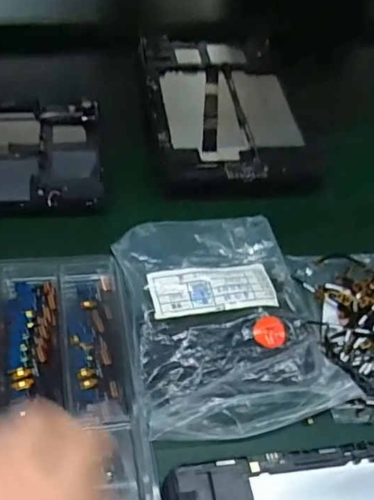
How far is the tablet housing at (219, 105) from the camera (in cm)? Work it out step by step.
Edge pixels: (153, 147), (317, 148)
Physical span ≈ 16.6 cm
Span in the image = √((317 − 153)² + (148 − 147)²) = 164 px
Focal length ≈ 530 px
Depth = focal length × physical span / span in the image = 530 × 16.6 / 164 = 53.6 cm
